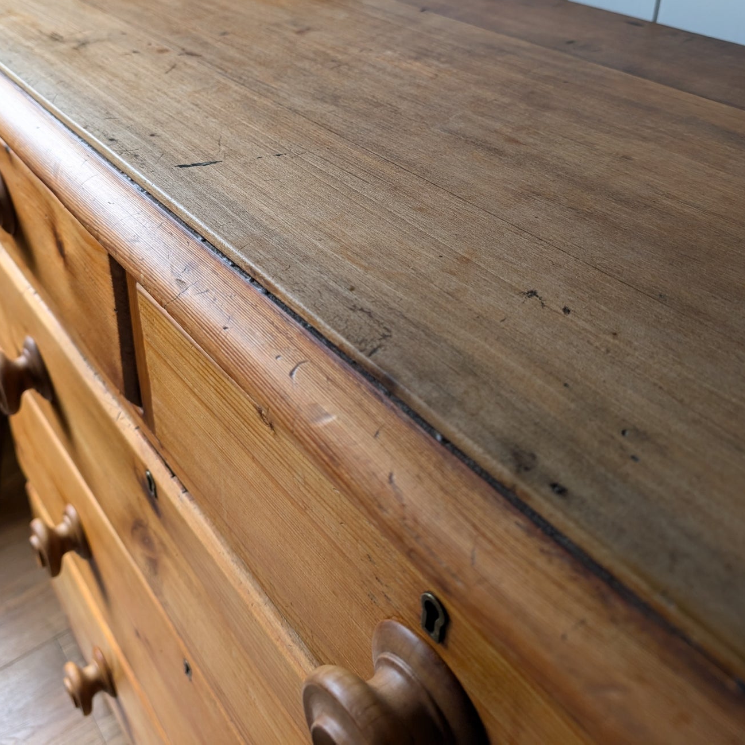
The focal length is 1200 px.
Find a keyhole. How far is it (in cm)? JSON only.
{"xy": [434, 617], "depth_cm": 61.7}
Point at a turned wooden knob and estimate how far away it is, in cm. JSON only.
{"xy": [15, 376], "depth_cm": 98.2}
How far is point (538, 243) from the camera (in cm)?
69.1
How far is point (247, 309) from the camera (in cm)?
66.6
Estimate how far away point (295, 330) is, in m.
0.650
